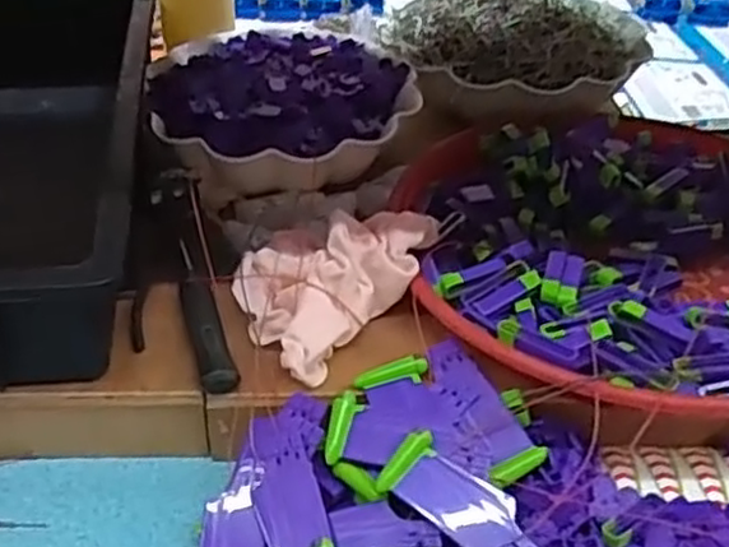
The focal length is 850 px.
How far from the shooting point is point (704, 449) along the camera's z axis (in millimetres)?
537

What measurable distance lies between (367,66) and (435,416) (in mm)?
339

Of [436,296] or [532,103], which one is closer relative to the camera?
[436,296]

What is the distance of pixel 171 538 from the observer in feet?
1.586

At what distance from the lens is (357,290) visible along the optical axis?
525 mm

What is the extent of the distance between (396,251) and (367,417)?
0.353ft

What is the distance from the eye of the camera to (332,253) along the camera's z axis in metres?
0.528

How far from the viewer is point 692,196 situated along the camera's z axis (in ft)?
2.081

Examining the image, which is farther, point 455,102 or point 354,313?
point 455,102

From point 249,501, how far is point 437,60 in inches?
16.73

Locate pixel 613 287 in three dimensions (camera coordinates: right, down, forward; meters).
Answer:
(0.150, 0.009, 0.537)

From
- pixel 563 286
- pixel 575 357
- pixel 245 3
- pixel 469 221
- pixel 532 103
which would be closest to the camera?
pixel 575 357

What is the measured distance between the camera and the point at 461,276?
54.8cm

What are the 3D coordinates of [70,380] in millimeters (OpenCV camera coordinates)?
(-174, 63, 489)

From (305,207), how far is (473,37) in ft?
0.766

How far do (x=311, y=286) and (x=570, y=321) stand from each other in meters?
0.152

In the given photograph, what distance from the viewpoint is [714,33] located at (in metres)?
1.108

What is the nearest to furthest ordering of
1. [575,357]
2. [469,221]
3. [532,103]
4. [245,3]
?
1. [575,357]
2. [469,221]
3. [532,103]
4. [245,3]

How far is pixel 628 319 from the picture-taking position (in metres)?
0.510

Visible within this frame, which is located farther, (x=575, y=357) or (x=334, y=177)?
(x=334, y=177)

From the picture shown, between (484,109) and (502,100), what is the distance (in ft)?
0.052

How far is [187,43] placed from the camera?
74.5 cm

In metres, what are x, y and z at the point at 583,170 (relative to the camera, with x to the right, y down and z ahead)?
(0.155, -0.074, 0.636)
